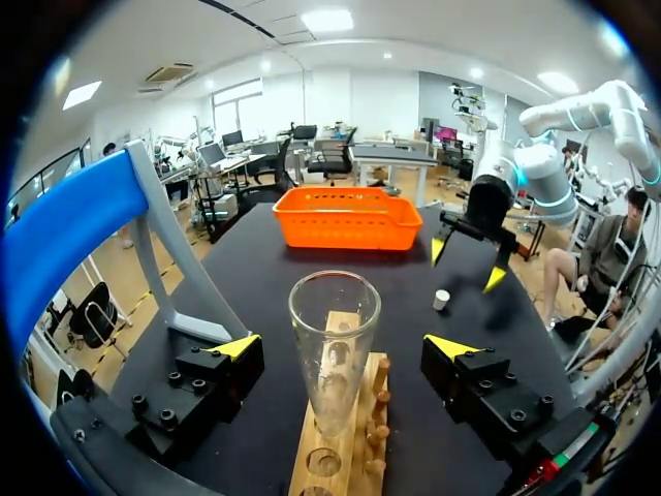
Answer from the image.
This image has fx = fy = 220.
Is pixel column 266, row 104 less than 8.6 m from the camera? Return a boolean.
True
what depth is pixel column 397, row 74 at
~3.52 m.
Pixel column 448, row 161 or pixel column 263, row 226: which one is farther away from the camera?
Pixel column 448, row 161.
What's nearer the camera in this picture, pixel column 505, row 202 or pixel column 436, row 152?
Pixel column 505, row 202.
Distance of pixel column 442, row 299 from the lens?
~0.29 m.
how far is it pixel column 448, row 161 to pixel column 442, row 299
~4.49 m.
